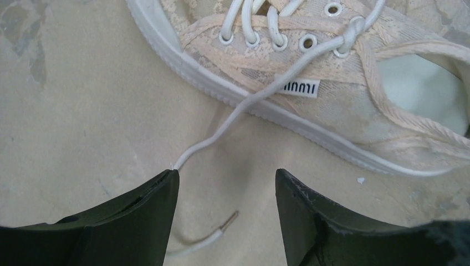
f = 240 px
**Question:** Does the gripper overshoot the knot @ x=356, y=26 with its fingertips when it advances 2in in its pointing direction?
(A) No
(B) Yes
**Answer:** B

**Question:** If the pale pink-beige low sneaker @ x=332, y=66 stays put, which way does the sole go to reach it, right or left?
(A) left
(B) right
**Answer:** B

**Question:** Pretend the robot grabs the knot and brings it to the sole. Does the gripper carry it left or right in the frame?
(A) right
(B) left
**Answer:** B

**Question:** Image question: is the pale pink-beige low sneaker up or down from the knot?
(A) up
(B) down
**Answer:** B

